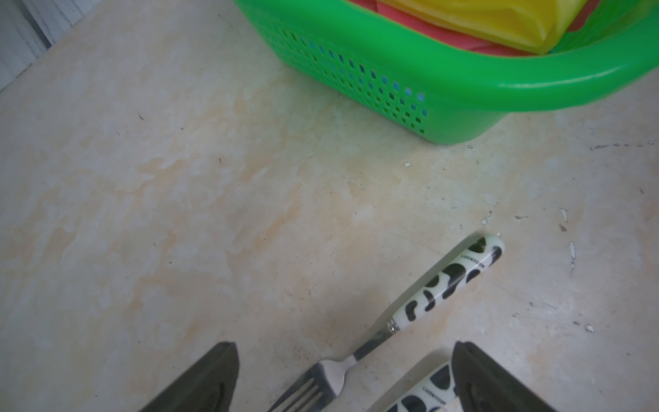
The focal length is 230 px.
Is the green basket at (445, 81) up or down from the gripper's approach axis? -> Move the gripper up.
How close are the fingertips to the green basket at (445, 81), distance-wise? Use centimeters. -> My estimate: 10.1 cm.
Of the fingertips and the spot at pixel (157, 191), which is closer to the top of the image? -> The spot at pixel (157, 191) is closer to the top edge than the fingertips.
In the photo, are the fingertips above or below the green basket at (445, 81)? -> The fingertips appear below the green basket at (445, 81) in the photo.
